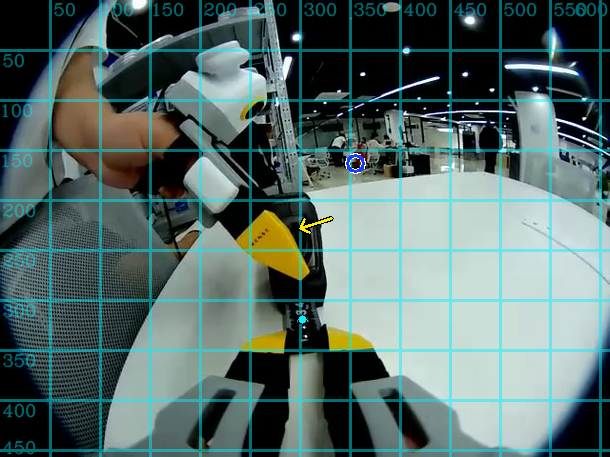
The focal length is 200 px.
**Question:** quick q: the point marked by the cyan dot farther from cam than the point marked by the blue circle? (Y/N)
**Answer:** N

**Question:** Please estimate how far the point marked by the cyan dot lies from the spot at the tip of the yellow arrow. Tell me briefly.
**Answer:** 0.066 m or so.

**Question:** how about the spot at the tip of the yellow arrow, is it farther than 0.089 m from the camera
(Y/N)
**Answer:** Y

